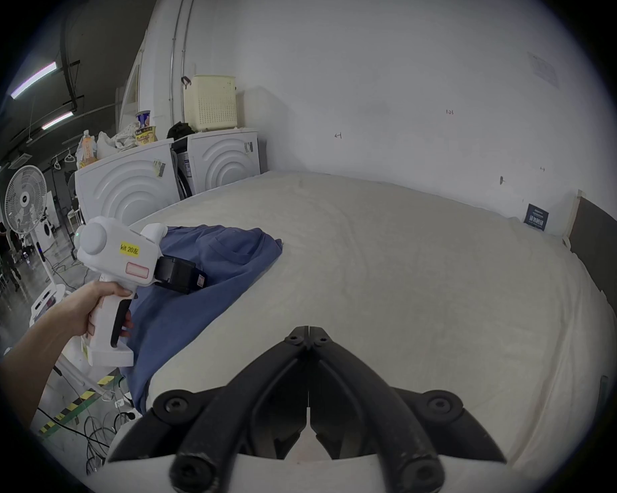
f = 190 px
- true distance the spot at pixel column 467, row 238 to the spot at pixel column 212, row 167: 1284 mm
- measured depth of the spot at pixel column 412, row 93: 682 mm
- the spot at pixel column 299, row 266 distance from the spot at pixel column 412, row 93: 1066 mm
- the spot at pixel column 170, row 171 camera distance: 799 mm
